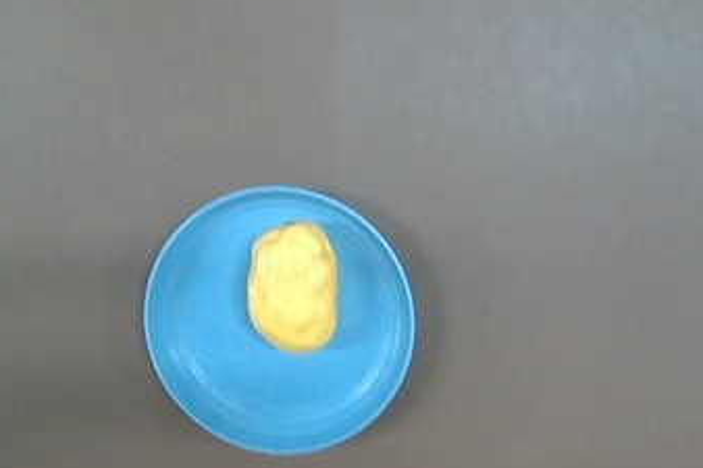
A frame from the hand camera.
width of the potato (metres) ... 0.06
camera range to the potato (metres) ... 0.54
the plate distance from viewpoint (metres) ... 0.60
